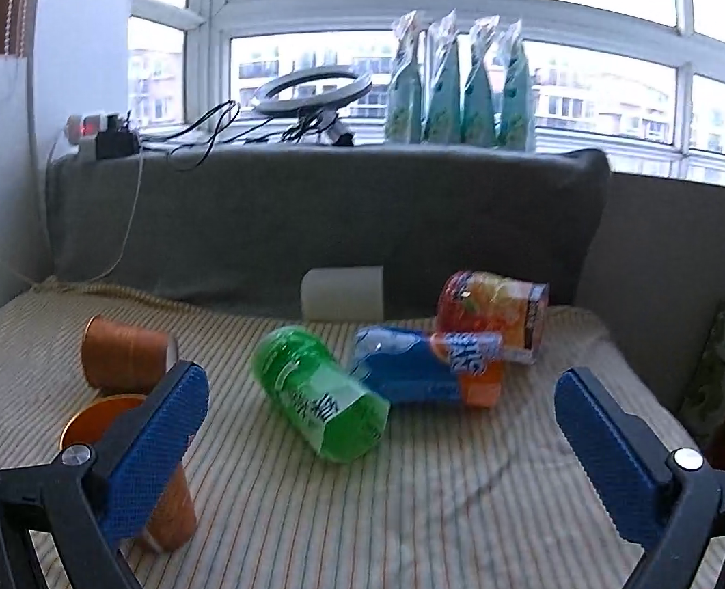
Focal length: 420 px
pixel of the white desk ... Not found.
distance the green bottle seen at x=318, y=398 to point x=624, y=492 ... 24.1 centimetres.
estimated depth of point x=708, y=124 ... 104.8 centimetres.
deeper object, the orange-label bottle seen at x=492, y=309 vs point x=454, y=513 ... The orange-label bottle seen at x=492, y=309.
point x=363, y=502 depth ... 26.4 centimetres.
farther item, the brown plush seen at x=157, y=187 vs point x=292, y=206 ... Not in view.
